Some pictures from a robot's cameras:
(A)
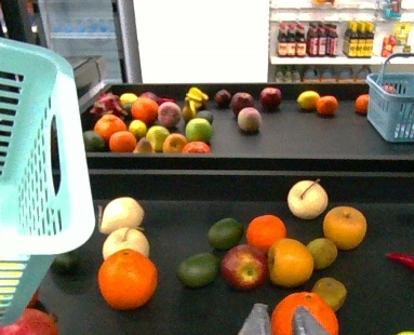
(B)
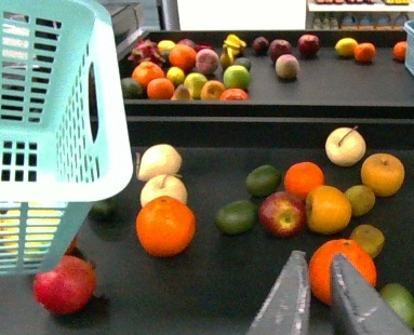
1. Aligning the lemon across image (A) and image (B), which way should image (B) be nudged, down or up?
Down.
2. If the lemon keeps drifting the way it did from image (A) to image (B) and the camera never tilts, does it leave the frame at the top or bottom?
Top.
